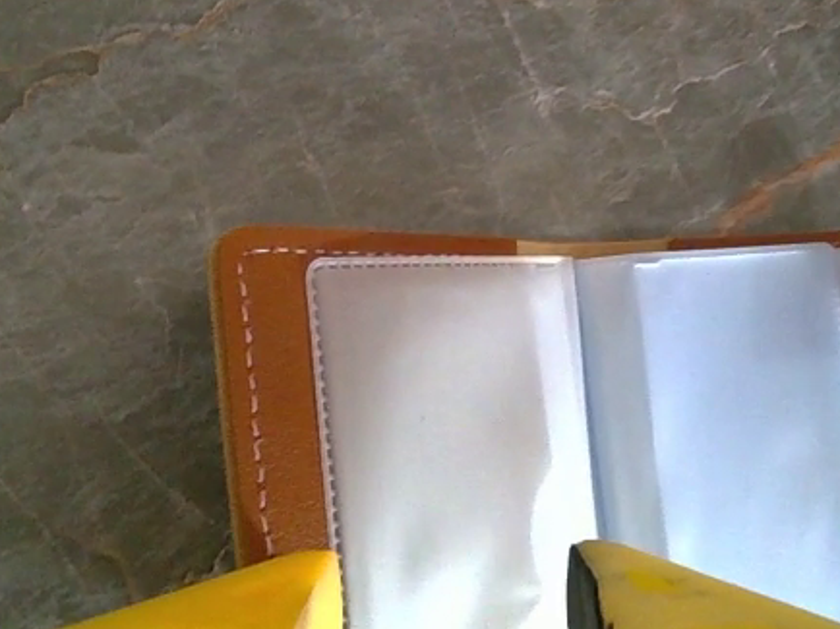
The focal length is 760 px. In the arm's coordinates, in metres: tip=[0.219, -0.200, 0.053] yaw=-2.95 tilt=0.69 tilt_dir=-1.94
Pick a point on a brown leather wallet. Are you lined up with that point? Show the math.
Brown leather wallet: at (268, 419)
Going straight down, the gripper lands at: (411, 560)
Offset right in the image ≈ -0.021 m
Offset up in the image ≈ 0.020 m
Image right, in the arm's axes = (cos(yaw), sin(yaw)) = (cos(-2.95), sin(-2.95)) = (-0.982, -0.190)
Image up, in the arm's axes = (-sin(yaw), cos(yaw)) = (0.190, -0.982)
Move = offset right × image right + offset up × image up = -0.021 × (-0.982, -0.190) + 0.020 × (0.190, -0.982) = (0.024, -0.016) m
Target = tip + move = (0.219, -0.200) + (0.024, -0.016) = (0.243, -0.216) m
Distance to move = √(0.024² + (-0.016)²) = 0.029 m
Lined up (within 0.02 m)? 0.029 ≥ 0.02, so no
